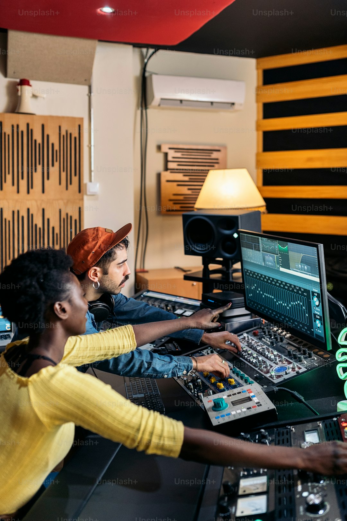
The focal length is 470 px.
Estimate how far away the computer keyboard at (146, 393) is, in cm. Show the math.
Edge pixels: (123, 377), (164, 413)
Real span ≈ 19.0 cm
Span in pixels = √((164 − 123)² + (413 − 377)²) = 55 px
Distance from the camera = focal length × real span ÷ span in pixels = 470 × 19.0 ÷ 55 = 162.4 cm
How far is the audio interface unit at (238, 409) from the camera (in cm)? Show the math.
Edge pixels: (209, 418), (271, 401)
Real span ≈ 18.1 cm
Span in pixels = √((271 − 209)² + (418 − 401)²) = 64 px
Distance from the camera = focal length × real span ÷ span in pixels = 470 × 18.1 ÷ 64 = 132.9 cm
